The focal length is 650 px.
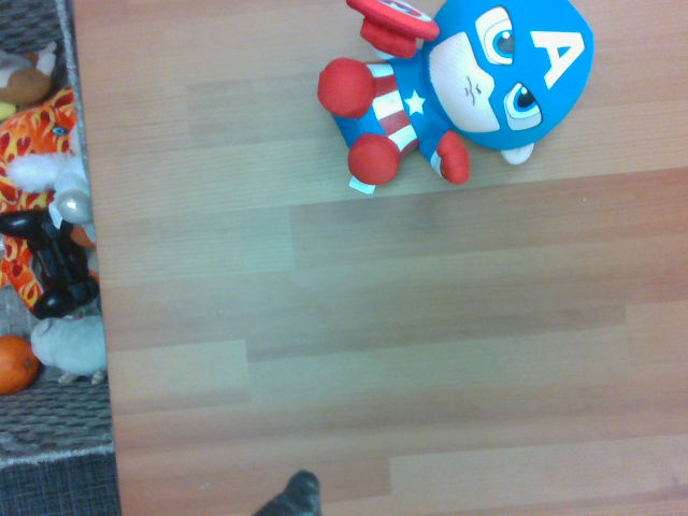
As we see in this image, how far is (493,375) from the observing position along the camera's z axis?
42.6 centimetres

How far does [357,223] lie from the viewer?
1.397ft

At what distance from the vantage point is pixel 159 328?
43.1 cm

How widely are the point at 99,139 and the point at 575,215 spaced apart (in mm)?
312

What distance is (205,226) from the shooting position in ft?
1.404

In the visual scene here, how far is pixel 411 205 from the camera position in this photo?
16.73 inches

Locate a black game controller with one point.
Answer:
(63,263)

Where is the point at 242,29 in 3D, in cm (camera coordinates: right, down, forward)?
(-6.7, -14.4, 42.4)

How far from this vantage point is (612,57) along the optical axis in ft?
1.357

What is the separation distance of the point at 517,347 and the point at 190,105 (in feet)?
0.868

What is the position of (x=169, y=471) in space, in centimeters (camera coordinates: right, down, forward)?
(-11.6, 14.5, 43.5)

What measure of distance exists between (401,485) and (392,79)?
258 mm

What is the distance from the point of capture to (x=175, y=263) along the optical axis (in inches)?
16.89

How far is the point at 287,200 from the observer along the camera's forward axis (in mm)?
426

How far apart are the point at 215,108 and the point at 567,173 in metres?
0.230
